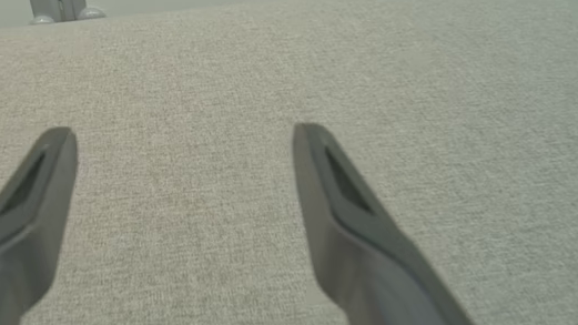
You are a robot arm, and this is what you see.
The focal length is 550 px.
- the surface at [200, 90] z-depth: 315 millimetres.
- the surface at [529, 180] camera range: 281 millimetres.
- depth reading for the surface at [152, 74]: 327 millimetres.
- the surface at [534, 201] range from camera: 269 millimetres.
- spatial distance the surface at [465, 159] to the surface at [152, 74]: 178 millimetres.
